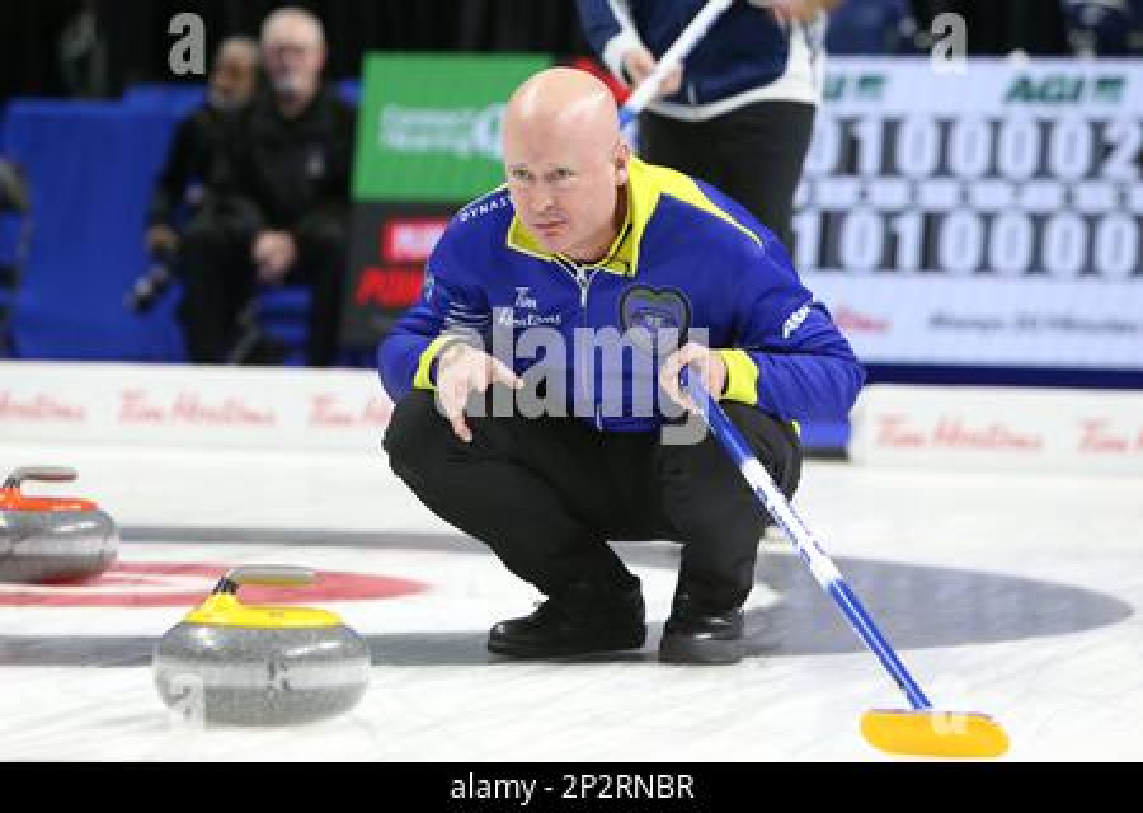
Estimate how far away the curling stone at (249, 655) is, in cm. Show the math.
Edge pixels: (154, 650), (370, 651)
Real size: about 24.4 cm
Apparent size = sqrt((370 - 154)^2 + (651 - 650)^2) = 216 px
Focal length: about 4540 px
Distance = focal length * real size / apparent size = 4540 * 24.4 / 216 = 512.9 cm
